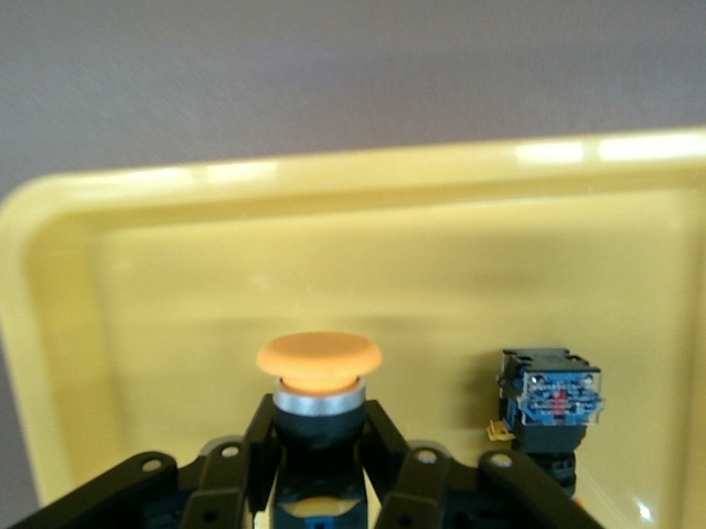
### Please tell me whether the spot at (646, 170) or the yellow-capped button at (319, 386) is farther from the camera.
spot at (646, 170)

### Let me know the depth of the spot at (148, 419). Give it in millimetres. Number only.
210

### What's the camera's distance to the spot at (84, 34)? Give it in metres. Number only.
0.180

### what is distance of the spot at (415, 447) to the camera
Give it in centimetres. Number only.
11.8

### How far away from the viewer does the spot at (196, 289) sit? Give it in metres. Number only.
0.199

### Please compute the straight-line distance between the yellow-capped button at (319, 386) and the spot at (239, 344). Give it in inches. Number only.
3.5

